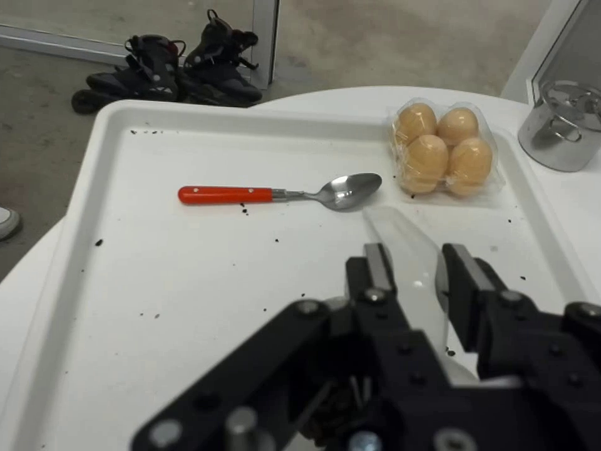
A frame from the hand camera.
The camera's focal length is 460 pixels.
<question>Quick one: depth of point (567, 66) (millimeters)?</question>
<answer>1323 mm</answer>
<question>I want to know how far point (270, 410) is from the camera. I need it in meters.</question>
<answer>0.097 m</answer>
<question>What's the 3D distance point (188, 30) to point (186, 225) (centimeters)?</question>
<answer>154.1 cm</answer>
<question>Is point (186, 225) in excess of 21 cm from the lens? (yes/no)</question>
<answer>Yes</answer>
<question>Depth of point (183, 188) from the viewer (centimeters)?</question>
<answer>42.0 cm</answer>
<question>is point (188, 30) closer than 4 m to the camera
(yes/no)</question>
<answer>Yes</answer>
